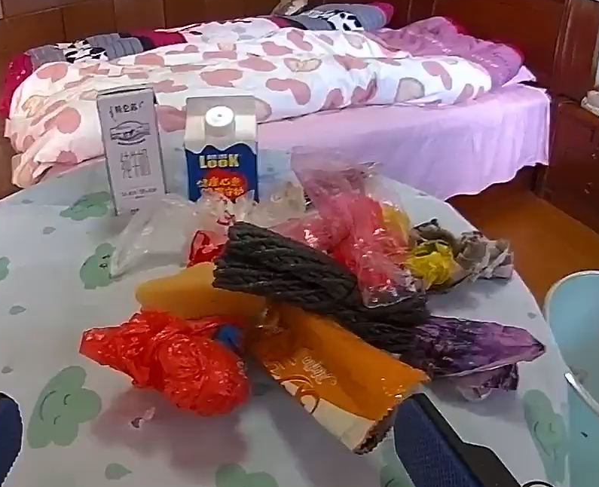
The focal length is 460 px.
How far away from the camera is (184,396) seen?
0.709ft

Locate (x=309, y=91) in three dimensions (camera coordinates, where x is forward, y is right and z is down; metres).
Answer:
(1.221, 0.037, -0.410)

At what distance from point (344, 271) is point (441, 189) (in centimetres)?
137.4

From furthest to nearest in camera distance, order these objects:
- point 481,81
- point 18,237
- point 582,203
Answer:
point 582,203 → point 481,81 → point 18,237

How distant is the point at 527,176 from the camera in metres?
1.95

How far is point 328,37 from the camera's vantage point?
170.4 cm

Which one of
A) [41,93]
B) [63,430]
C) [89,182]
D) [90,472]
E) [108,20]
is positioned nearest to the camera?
[90,472]

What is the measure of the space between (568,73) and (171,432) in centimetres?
215.0

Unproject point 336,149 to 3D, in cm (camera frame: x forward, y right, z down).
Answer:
(120.5, 10.1, -24.4)

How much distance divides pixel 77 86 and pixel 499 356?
1.24 meters

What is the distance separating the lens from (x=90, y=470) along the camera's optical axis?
0.694 ft

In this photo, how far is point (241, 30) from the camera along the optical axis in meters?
1.87

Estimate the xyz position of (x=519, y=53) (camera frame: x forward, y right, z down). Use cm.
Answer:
(179.1, 101.4, -83.3)

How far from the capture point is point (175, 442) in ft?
0.78

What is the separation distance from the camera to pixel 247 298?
29.0 cm

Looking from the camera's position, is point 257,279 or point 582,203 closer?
point 257,279

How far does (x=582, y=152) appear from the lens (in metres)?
1.71

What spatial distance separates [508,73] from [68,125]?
1.65 m

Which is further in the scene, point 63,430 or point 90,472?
point 63,430

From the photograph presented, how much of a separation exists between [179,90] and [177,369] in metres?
0.99

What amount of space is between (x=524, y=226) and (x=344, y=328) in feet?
5.70

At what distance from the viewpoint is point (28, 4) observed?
2559 millimetres

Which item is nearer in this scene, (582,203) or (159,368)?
(159,368)
